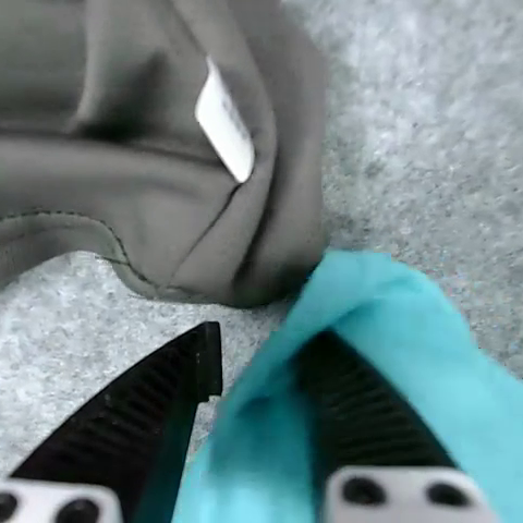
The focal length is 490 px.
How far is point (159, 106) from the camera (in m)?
0.081
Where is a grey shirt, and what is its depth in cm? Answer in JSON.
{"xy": [67, 143], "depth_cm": 8.2}
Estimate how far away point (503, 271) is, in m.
0.129
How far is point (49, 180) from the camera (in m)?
0.085
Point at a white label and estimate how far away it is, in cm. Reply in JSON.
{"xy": [224, 119], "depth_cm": 7.6}
